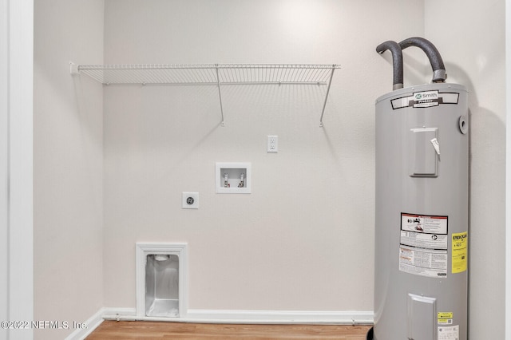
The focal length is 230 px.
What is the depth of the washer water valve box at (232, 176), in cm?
159.7
